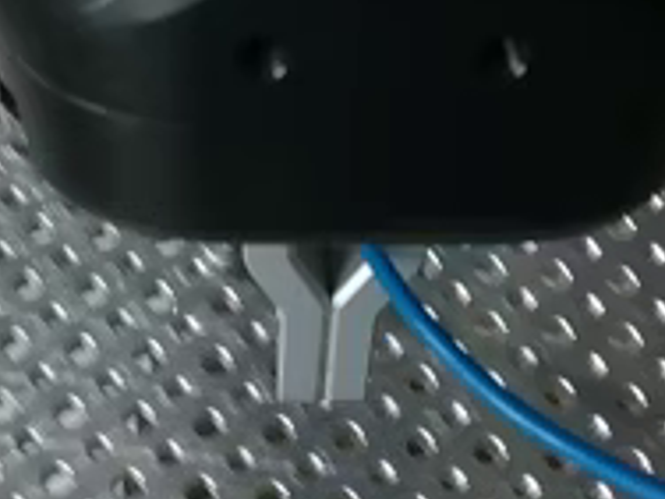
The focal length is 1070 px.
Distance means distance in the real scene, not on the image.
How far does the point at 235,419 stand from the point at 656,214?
0.490 ft

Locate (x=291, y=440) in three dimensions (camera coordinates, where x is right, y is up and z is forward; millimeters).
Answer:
(-11, -54, 302)

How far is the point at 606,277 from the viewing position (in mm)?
337

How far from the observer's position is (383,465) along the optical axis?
0.302 meters

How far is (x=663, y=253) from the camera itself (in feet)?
1.127

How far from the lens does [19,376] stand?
30.3cm

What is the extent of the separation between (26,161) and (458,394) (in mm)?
154

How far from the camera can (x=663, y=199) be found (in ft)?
1.158

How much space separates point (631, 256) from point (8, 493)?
0.655 feet

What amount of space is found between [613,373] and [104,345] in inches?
5.88

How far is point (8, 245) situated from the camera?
0.324 m

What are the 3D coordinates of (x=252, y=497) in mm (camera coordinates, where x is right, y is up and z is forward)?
(-22, -68, 292)

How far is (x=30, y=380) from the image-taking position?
0.996 feet

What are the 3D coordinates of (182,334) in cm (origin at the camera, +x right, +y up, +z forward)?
(-4.5, -2.5, 31.8)

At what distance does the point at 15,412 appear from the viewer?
29.8cm

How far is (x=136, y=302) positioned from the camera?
318 millimetres
